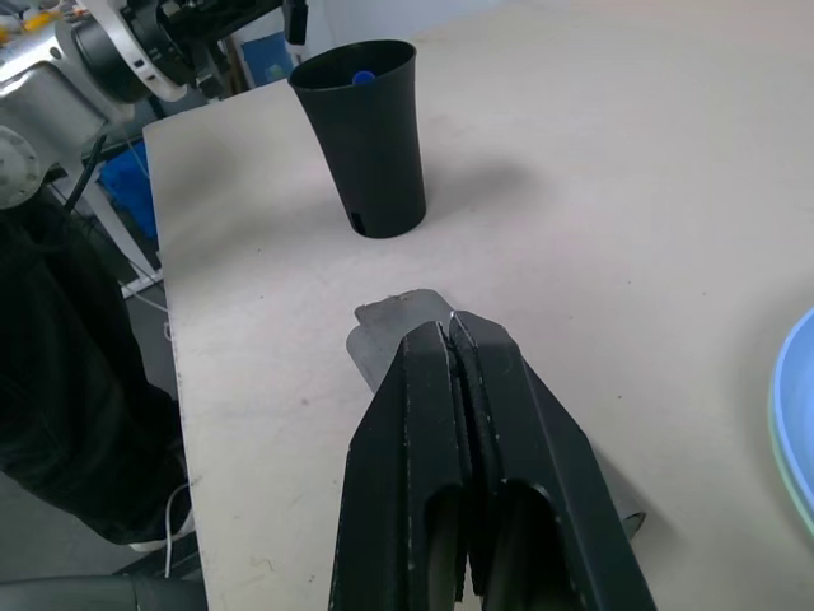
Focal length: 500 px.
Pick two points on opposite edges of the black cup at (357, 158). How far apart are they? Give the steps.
Actual span ≈ 12.8 cm
Edges: (350, 45), (363, 234)
Span in pixels = √((363 − 350)² + (234 − 45)²) = 189 px
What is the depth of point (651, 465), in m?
0.202
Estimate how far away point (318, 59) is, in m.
0.331
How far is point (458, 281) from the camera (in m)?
0.313
